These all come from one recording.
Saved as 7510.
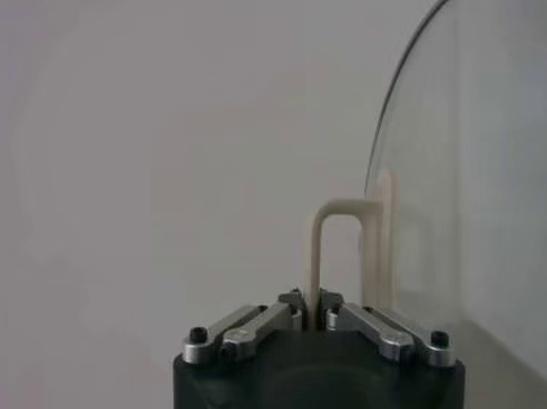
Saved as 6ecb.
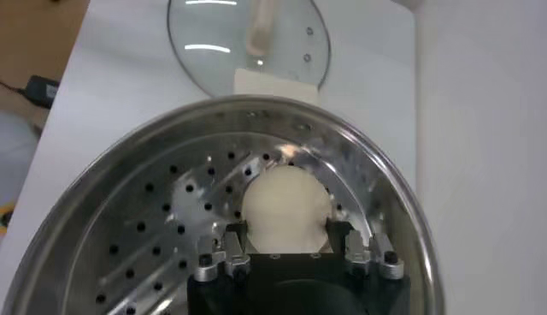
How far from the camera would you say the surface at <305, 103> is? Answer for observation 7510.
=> 57 cm.
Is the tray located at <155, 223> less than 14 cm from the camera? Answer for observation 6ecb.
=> No.
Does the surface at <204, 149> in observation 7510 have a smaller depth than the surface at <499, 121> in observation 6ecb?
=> No.
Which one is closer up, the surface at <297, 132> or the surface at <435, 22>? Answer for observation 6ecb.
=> The surface at <297, 132>.
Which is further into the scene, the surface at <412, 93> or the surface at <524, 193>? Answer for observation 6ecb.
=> The surface at <412, 93>.
